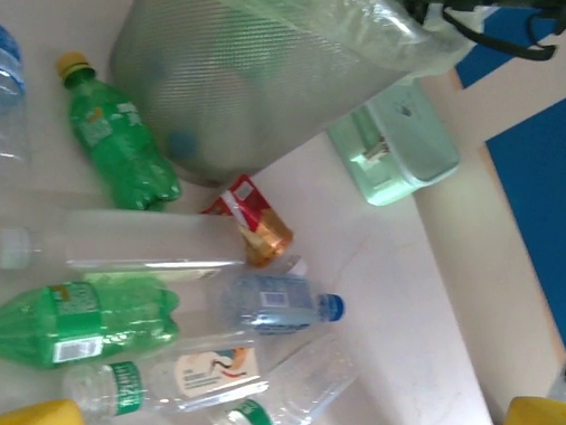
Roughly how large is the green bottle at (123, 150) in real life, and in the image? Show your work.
True span ≈ 16.5 cm
Endpoints: (67, 54), (158, 210)
Span in pixels = √((158 − 67)² + (210 − 54)²) = 181 px
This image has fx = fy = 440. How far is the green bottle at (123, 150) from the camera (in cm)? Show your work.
Distance = focal length × true span ÷ span in pixels = 440 × 16.5 ÷ 181 = 40.1 cm
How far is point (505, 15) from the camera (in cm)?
76.5
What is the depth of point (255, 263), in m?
0.482
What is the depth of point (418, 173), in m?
0.662
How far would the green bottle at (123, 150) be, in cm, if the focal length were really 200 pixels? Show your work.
Distance = focal length × true span ÷ span in pixels = 200 × 16.5 ÷ 181 = 18.2 cm
